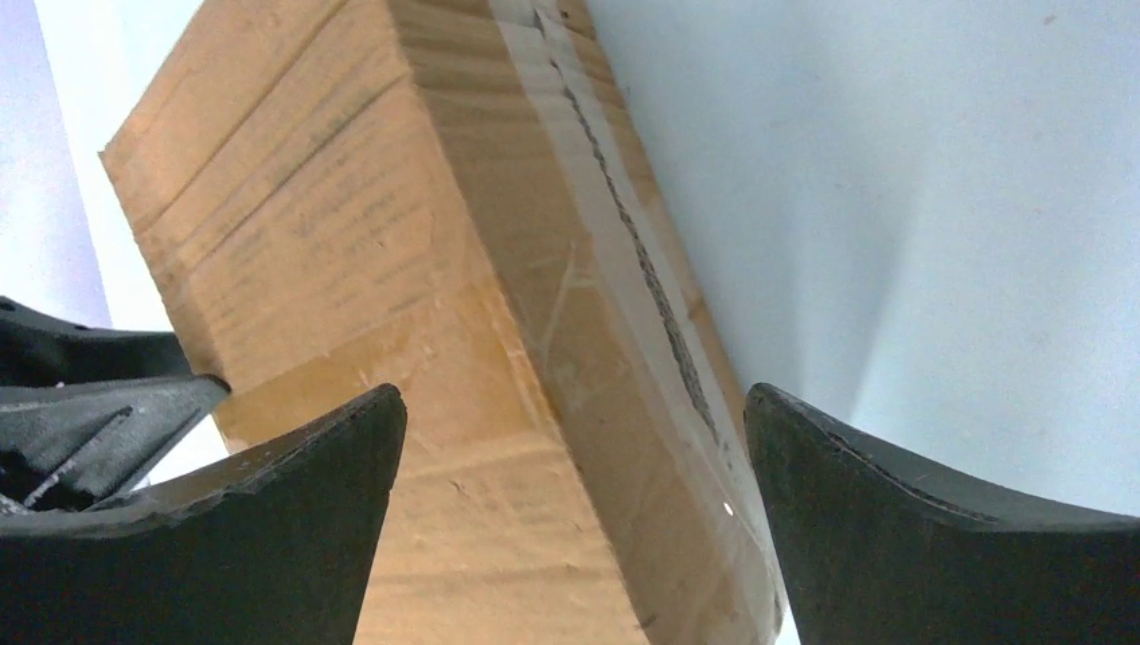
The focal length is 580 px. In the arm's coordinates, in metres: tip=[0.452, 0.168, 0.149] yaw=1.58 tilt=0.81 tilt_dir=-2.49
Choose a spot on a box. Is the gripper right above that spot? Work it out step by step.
Box: at (378, 167)
Going straight down, the gripper lands at: (741, 291)
Gap right in the picture ≈ -0.068 m
Gap up in the picture ≈ 0.057 m
Picture right, in the arm's axes = (cos(yaw), sin(yaw)) = (cos(1.58), sin(1.58)) = (-0.009, 1.000)
Picture up, in the arm's axes = (-sin(yaw), cos(yaw)) = (-1.000, -0.009)
Move = gap right · picture right + gap up · picture up = -0.068 · (-0.009, 1.000) + 0.057 · (-1.000, -0.009) = (-0.056, -0.069) m
New position = tip + move = (0.452, 0.168) + (-0.056, -0.069) = (0.396, 0.099) m
Distance to move = √((-0.056)² + (-0.069)²) = 0.089 m
Lined up (within 0.02 m)? 0.089 ≥ 0.02, so no
